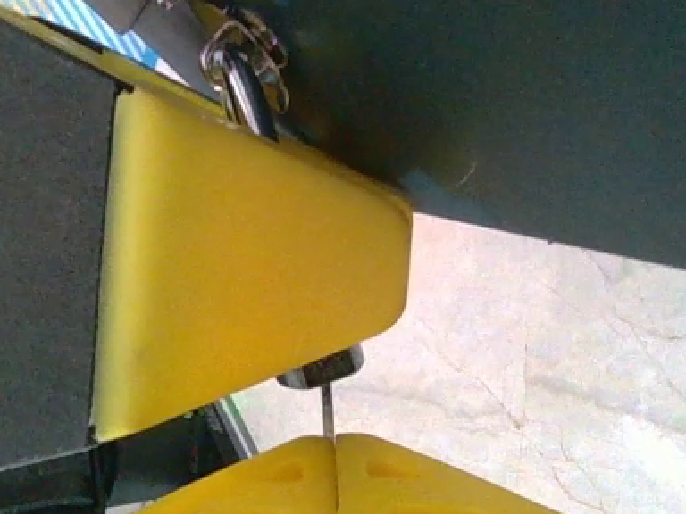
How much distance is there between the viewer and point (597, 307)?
0.24m

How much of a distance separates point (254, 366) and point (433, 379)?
231mm

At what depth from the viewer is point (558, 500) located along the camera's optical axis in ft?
0.84

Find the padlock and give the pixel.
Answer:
(245, 90)

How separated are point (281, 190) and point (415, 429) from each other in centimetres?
25.0

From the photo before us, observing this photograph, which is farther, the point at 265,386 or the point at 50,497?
the point at 265,386

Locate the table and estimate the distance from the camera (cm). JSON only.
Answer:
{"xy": [620, 452], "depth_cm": 23.7}

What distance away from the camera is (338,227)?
89 mm

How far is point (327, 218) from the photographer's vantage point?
0.287ft

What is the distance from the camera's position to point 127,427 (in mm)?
77

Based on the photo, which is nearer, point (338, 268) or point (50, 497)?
point (338, 268)

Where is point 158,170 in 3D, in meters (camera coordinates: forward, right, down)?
(0.072, -0.019, -0.009)

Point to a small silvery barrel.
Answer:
[317,372]

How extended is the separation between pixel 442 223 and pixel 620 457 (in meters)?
0.11

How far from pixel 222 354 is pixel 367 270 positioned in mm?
23

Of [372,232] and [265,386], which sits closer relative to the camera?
[372,232]

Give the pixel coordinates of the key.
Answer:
(327, 411)

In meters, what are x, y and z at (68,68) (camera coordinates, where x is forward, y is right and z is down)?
(0.071, -0.028, -0.019)

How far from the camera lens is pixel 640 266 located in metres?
0.23

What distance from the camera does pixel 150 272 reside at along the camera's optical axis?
0.243 ft

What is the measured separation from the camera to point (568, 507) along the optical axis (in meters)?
0.25
